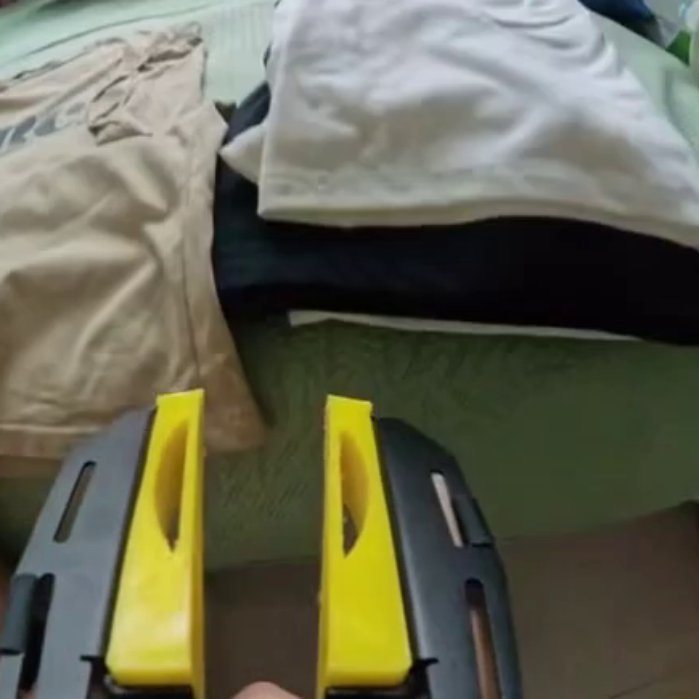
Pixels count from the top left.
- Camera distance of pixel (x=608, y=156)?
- ~0.216 metres.
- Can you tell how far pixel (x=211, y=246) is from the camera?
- ~0.221 metres.
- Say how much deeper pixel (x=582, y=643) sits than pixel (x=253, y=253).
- ~0.405 metres.
